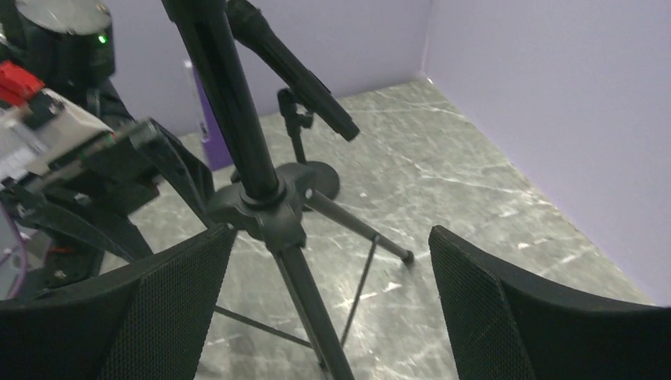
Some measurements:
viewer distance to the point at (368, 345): 16 in
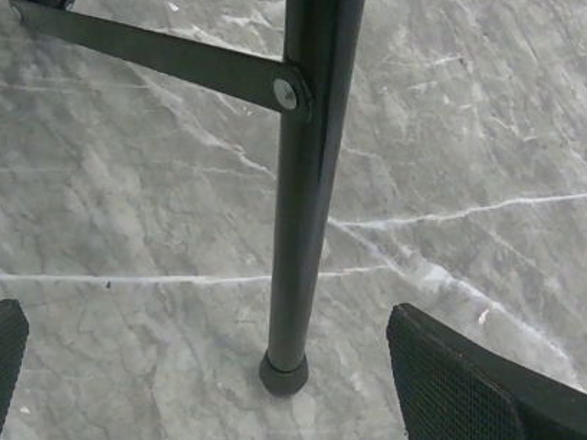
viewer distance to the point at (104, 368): 9 in
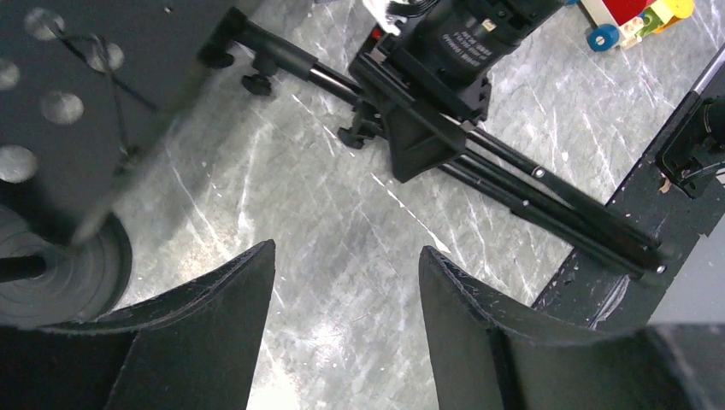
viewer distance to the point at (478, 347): 3 in
